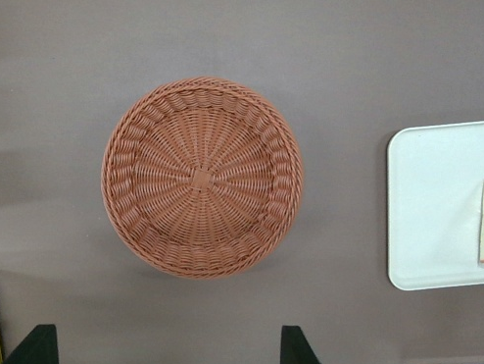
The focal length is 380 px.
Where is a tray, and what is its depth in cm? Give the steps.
Pixel: (433, 204)
Edges: (449, 125), (449, 286)
Size in pixels = 286 − 125 = 161 px
Real size ≈ 26.5 cm
Distance = focal length × real size ÷ size in pixels = 380 × 26.5 ÷ 161 = 62.5 cm
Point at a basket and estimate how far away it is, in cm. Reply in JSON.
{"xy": [201, 177], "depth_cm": 59.5}
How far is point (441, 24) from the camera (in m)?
0.560
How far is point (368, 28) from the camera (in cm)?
56.2
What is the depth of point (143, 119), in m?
0.555
